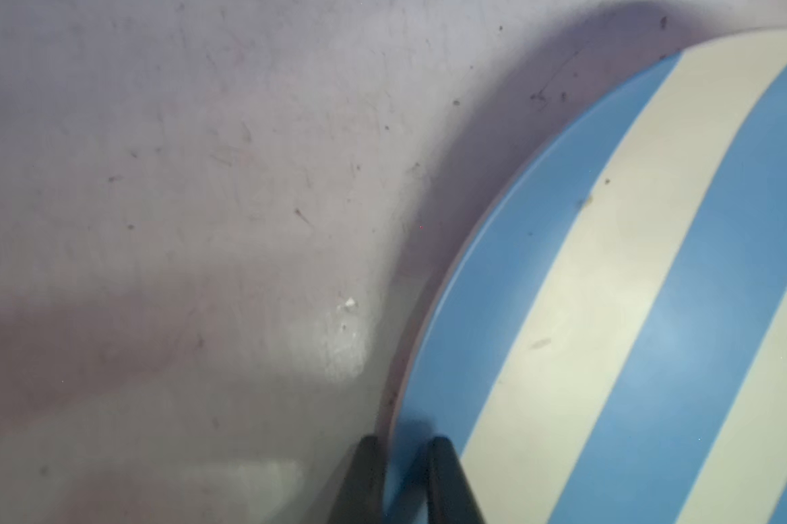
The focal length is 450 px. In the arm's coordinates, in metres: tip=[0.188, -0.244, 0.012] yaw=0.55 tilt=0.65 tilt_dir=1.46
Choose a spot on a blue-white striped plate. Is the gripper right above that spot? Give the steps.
Blue-white striped plate: pixel (717, 287)
Going straight down, the gripper lands at: (399, 470)
Offset right in the picture: about 0.084 m
Offset up in the picture: about 0.032 m
Picture right, in the arm's axes = (cos(yaw), sin(yaw)) = (cos(0.55), sin(0.55)) = (0.853, 0.523)
Picture up, in the arm's axes = (-sin(yaw), cos(yaw)) = (-0.523, 0.853)
Move = offset right * picture right + offset up * picture up = 0.084 * (0.853, 0.523) + 0.032 * (-0.523, 0.853) = (0.055, 0.071) m
Goal = tip + move = (0.188, -0.244) + (0.055, 0.071) = (0.243, -0.173) m
Distance to move = sqrt(0.055^2 + 0.071^2) = 0.090 m
Lined up (within 0.02 m)? 0.090 >= 0.02, so no
